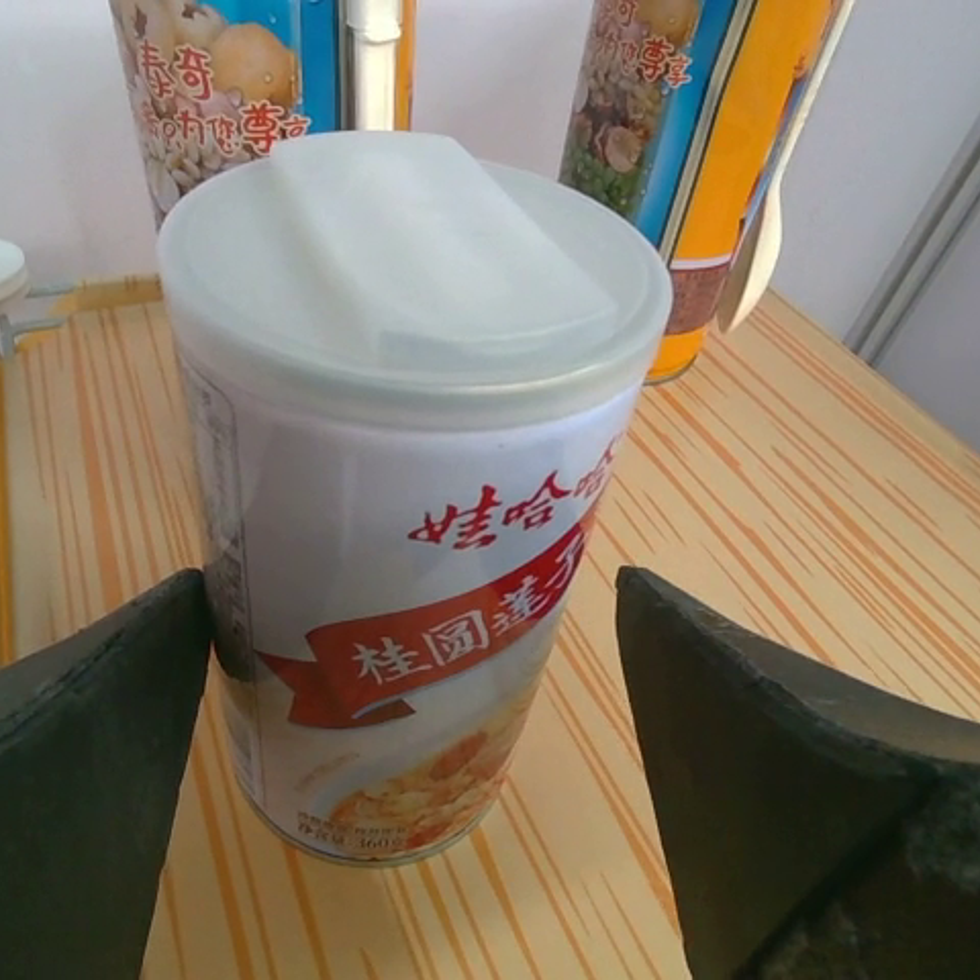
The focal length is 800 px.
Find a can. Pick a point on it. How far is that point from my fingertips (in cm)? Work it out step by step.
Where the fingertips would meet: pixel (410, 591), depth ≈ 14.9 cm
Can: pixel (409, 376), depth ≈ 8.1 cm
Forward = object depth - fingertip depth = 8.1 - 14.9 = -6.8 cm
Right of the fingertips ≈ 0.1 cm
Down from the fingertips ≈ -3.0 cm
Distance = √(forward² + right² + down²) = √((-6.8)² + 0.1² + (-3.0)²) = 7.4 cm
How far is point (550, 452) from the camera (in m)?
0.089
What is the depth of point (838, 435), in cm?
27.1
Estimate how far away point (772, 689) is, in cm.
8.7
